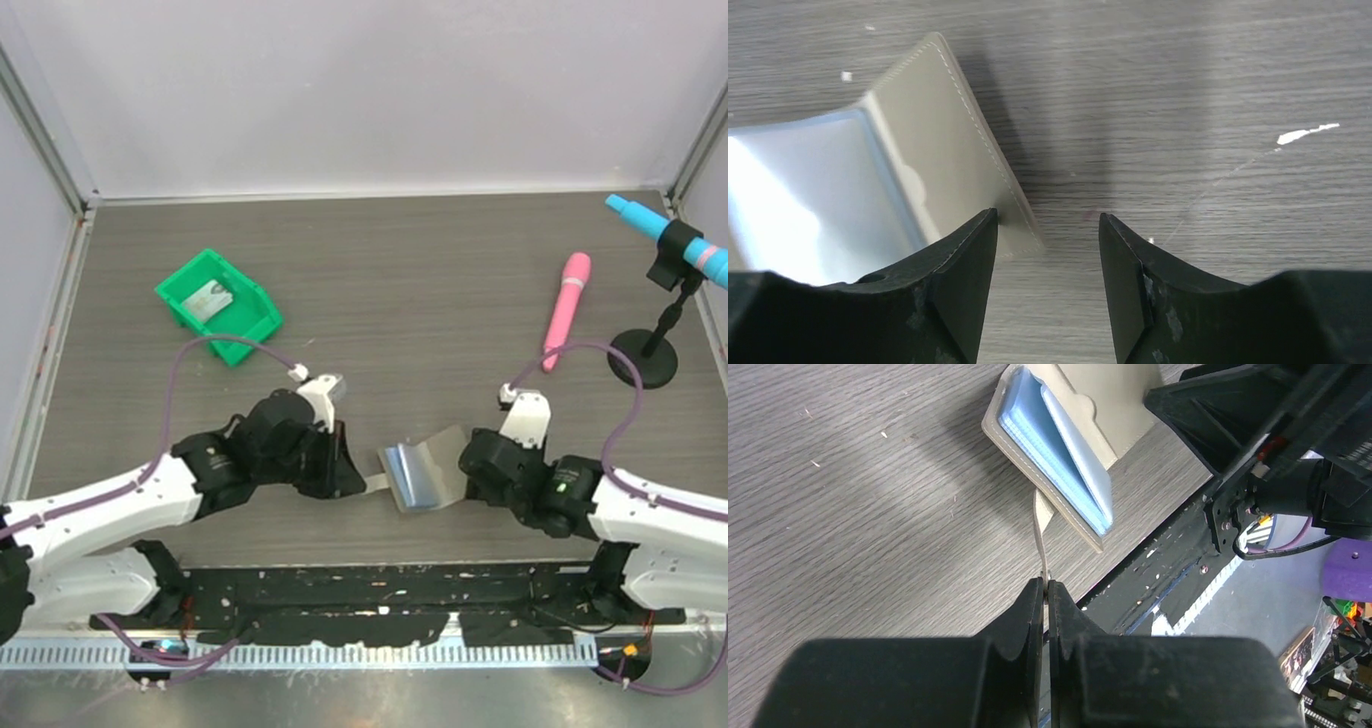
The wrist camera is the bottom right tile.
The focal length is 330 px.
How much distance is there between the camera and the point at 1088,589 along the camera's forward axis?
0.903 ft

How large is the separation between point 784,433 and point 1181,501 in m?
0.310

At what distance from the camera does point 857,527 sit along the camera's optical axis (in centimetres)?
16.9

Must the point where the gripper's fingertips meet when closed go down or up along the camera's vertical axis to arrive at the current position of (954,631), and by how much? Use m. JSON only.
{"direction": "down", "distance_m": 0.037}

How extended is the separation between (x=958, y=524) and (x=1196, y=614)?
30.4 centimetres

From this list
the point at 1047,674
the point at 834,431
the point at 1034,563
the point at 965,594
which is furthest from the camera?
the point at 1047,674

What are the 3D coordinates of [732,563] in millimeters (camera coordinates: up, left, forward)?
(-7, 141, 145)

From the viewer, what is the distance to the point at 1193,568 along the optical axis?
35.7 centimetres

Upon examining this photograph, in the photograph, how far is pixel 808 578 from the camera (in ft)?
0.530

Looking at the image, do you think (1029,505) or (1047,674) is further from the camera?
(1047,674)

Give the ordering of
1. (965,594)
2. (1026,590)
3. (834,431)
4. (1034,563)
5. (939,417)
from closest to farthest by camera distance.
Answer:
(1026,590)
(834,431)
(939,417)
(965,594)
(1034,563)

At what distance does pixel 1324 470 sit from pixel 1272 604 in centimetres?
25.6

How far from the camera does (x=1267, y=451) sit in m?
0.196

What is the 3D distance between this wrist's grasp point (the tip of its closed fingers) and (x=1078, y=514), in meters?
0.060

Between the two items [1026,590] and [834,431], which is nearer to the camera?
[1026,590]

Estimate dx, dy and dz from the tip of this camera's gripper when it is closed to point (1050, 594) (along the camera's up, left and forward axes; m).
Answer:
(0.000, -0.003, -0.020)

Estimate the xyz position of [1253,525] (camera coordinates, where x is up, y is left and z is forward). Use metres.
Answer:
(0.028, -0.260, 0.416)

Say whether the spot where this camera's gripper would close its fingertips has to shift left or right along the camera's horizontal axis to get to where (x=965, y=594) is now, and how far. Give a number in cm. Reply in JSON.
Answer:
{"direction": "left", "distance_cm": 5.1}

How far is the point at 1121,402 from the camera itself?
0.773 ft

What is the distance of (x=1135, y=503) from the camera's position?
288 millimetres

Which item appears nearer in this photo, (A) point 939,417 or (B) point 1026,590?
(B) point 1026,590

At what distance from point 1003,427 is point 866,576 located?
0.357 feet

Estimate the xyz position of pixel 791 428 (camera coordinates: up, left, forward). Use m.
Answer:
(0.054, 0.117, 0.147)

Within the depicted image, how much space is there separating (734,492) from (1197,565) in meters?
0.375

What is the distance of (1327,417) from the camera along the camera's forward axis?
6.38 inches

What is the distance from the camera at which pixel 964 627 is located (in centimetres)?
21.6
